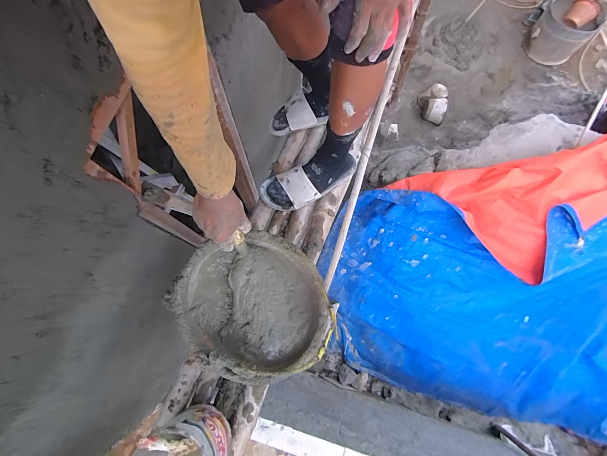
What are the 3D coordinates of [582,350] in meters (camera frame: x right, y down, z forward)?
(1.939, 0.849, 1.963)

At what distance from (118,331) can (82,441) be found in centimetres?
31.9

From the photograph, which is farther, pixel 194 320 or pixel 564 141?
pixel 564 141

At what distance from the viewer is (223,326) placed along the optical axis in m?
0.545

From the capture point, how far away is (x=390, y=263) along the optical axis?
214.7cm

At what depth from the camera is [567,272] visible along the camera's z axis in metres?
1.657

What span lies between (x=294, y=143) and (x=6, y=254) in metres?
0.647

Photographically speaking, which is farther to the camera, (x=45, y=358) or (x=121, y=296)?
(x=121, y=296)

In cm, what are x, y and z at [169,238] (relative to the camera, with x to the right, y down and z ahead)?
(-40.9, 3.1, 86.3)

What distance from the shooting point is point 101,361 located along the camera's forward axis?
0.741 metres

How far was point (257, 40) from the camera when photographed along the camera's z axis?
107.6 cm

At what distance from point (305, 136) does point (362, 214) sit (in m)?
1.475

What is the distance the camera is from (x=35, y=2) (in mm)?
362

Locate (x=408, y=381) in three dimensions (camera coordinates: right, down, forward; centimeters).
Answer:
(86.7, 126.5, 233.2)

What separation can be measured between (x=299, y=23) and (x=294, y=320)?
0.578 m

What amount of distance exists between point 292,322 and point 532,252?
5.868ft

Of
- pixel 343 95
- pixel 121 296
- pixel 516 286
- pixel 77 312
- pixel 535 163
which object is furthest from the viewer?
pixel 516 286

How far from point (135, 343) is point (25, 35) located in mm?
795

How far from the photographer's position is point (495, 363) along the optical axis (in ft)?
6.751

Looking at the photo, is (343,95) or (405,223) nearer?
(343,95)

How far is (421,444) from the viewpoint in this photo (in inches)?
67.86

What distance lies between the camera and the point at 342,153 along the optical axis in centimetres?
70.3

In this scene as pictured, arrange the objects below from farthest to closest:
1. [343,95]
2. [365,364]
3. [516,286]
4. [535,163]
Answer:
[365,364] → [516,286] → [535,163] → [343,95]
